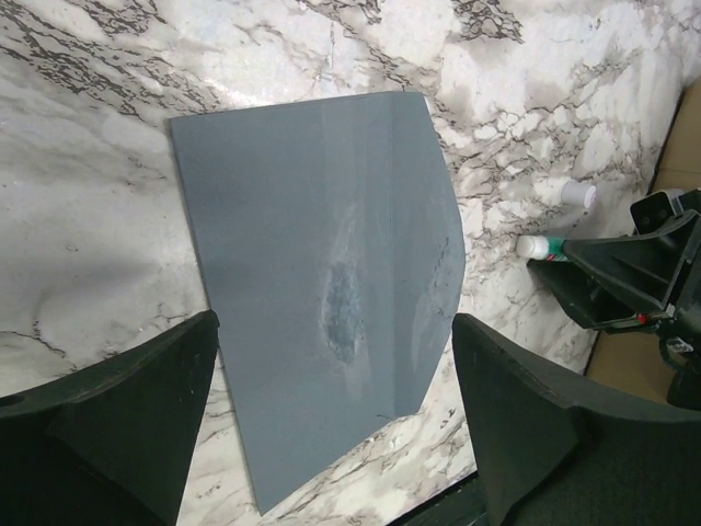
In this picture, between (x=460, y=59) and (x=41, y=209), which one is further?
(x=460, y=59)

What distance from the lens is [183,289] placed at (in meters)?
0.178

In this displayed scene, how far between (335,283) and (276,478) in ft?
0.400

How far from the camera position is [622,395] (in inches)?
3.15

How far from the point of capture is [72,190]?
14.2 cm

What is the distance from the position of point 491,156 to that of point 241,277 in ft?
0.621

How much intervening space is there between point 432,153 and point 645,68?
1.002 feet

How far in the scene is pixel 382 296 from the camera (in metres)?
0.257

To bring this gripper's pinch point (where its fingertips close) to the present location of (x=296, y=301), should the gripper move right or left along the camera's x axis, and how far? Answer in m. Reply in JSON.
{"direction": "left", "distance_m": 0.022}

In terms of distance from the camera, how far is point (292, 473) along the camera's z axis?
0.844ft

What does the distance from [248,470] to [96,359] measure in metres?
0.111

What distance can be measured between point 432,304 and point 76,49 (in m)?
0.224

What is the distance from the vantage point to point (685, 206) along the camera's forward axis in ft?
1.264

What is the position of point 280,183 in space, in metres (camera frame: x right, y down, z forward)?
(-0.032, -0.037, 0.190)

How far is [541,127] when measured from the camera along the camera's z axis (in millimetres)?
317

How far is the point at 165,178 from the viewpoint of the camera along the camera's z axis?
159 mm

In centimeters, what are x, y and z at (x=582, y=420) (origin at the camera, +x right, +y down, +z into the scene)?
(3.5, 2.3, 6.6)

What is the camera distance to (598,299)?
14.71 inches

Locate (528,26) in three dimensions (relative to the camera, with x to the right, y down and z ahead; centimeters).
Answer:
(11.1, -15.3, 27.0)

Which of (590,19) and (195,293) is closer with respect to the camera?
(195,293)

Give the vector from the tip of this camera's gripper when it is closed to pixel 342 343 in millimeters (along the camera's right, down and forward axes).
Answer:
(0, 24, 98)

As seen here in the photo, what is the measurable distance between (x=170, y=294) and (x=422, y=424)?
240mm

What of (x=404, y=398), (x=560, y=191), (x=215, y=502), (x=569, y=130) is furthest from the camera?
(x=560, y=191)

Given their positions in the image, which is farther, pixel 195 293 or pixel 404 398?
pixel 404 398

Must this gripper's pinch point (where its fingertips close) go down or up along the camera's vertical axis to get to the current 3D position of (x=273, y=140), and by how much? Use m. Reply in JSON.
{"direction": "up", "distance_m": 0.073}

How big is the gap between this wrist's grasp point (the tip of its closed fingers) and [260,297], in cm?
6.5

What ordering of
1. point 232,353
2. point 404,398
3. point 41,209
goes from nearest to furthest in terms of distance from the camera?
point 41,209
point 232,353
point 404,398
